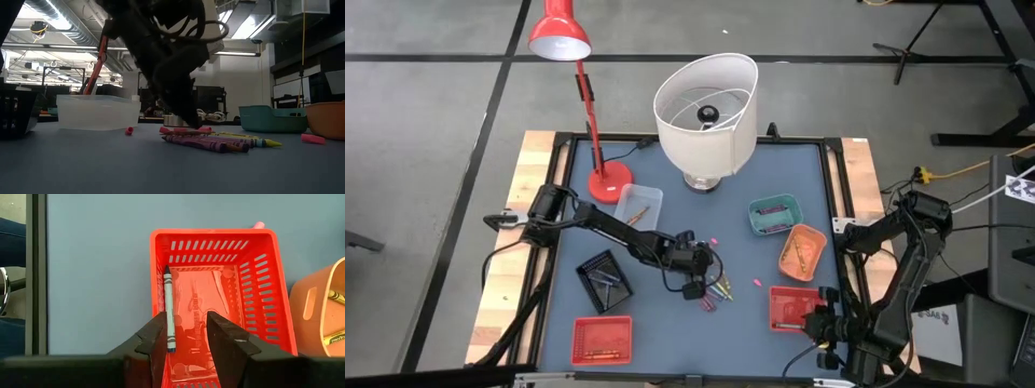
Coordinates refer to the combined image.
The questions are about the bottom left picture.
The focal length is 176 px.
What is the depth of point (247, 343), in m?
0.064
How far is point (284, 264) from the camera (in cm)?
21.5
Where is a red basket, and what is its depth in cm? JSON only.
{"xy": [259, 291], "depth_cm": 17.3}
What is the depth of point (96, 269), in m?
0.194
